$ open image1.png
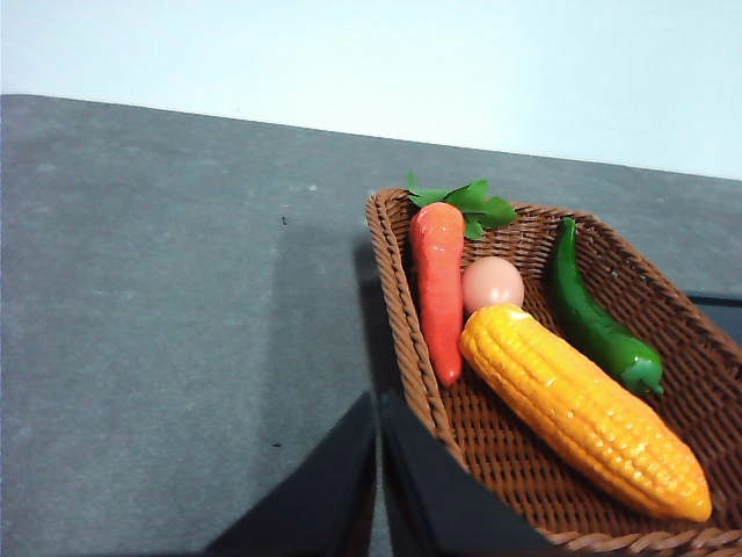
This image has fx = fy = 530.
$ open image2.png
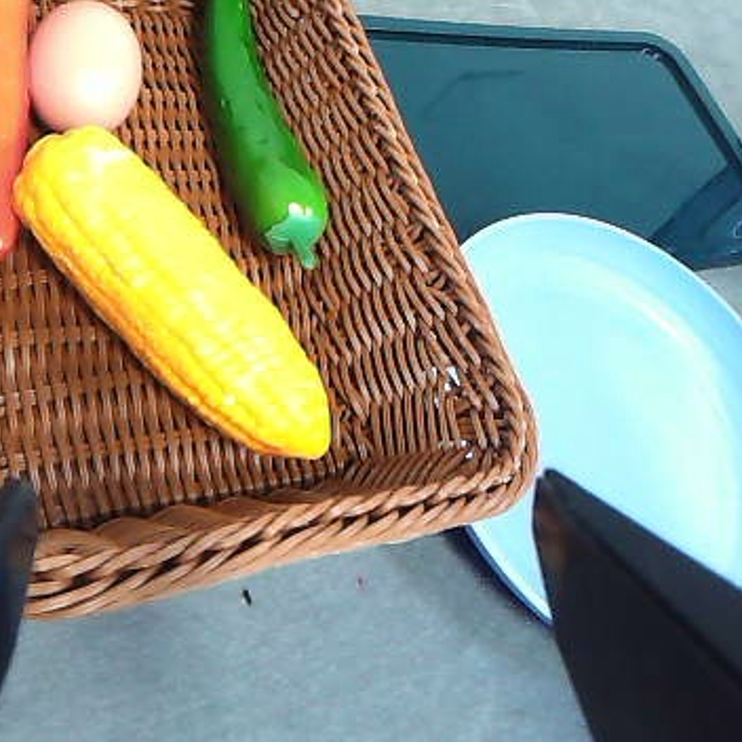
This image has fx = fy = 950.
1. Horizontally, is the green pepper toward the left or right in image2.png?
left
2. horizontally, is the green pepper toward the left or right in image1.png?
right
